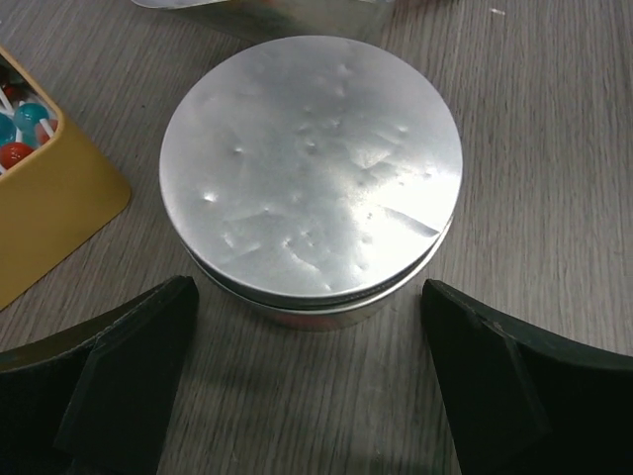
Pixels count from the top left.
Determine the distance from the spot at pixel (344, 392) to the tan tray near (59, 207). 12.7 cm.
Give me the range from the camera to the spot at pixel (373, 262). 9.2 cm.
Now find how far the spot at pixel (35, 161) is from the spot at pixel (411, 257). 12.3 cm.
